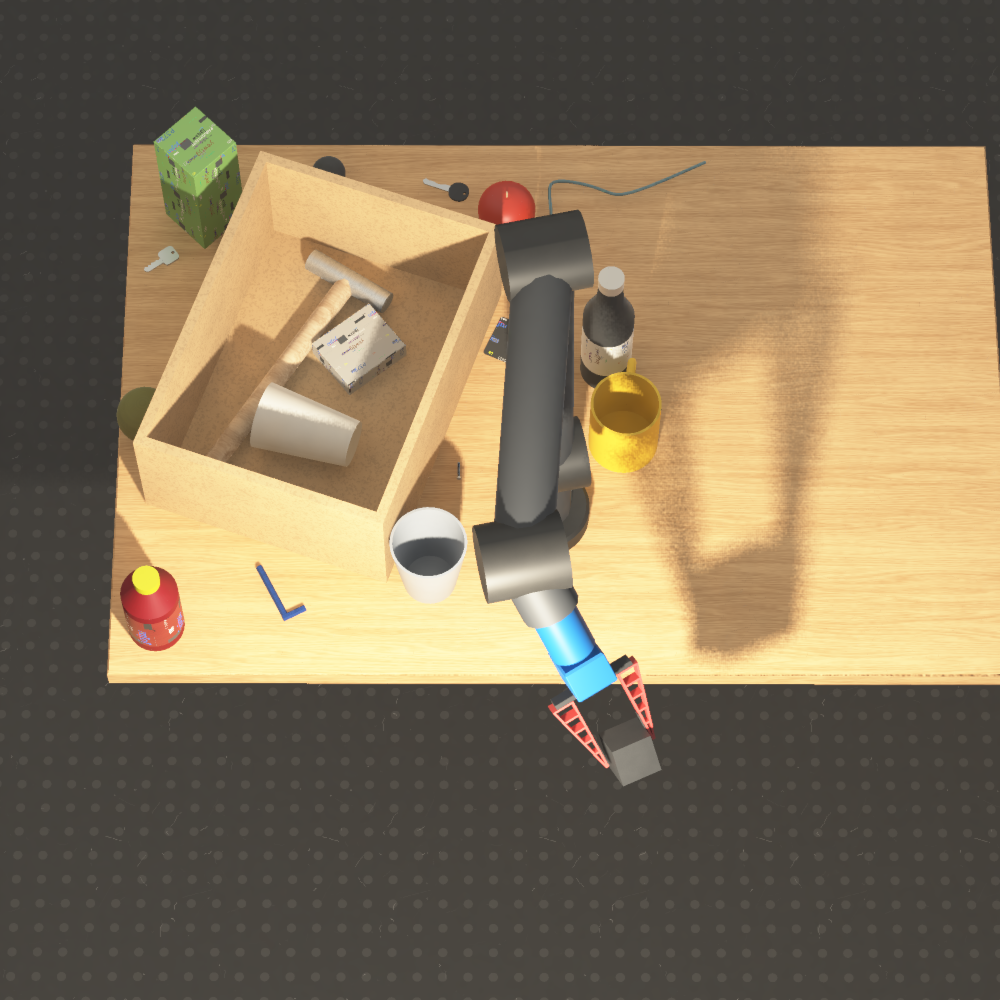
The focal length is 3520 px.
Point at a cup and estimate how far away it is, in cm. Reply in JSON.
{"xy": [303, 428], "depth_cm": 408.0}
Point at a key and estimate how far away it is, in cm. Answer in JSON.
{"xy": [164, 258], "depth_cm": 424.9}
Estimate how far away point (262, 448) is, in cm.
411.3
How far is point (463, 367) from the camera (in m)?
4.130
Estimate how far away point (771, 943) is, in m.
4.669
